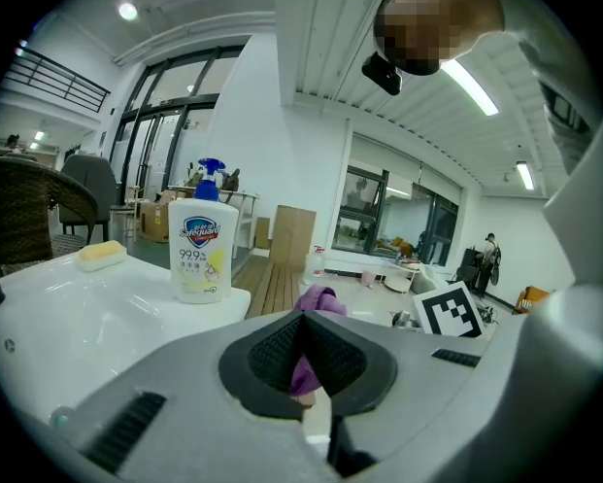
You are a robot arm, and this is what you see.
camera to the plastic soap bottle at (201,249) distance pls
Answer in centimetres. 16.3 centimetres
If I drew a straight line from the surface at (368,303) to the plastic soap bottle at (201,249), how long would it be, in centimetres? 196.4 centimetres
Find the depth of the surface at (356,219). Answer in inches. 101.8 inches
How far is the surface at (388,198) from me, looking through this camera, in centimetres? 258.3 centimetres
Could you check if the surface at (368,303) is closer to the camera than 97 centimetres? no
